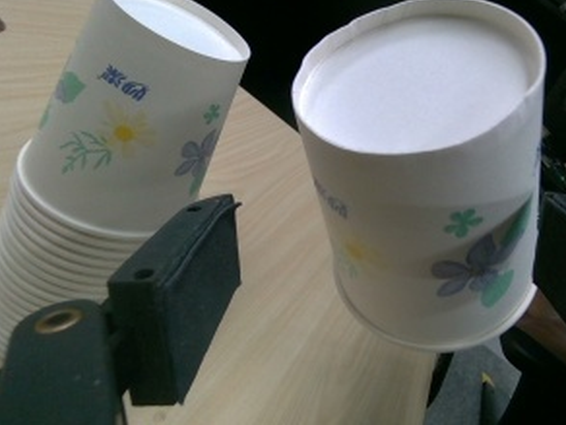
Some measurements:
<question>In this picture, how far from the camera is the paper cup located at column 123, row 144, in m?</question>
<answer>0.146 m</answer>
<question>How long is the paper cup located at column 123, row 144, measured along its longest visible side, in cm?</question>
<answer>9.9 cm</answer>
